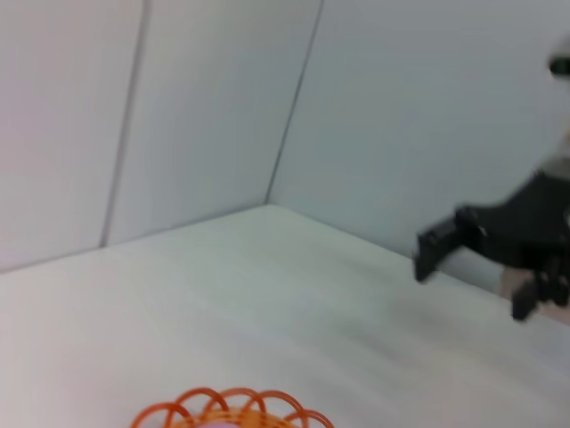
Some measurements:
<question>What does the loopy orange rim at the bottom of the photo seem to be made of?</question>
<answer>Plastic or coated wire</answer>
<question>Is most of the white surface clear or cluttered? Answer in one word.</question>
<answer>Clear</answer>
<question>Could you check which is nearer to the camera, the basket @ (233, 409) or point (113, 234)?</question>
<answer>the basket @ (233, 409)</answer>
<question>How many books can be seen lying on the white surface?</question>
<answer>None</answer>
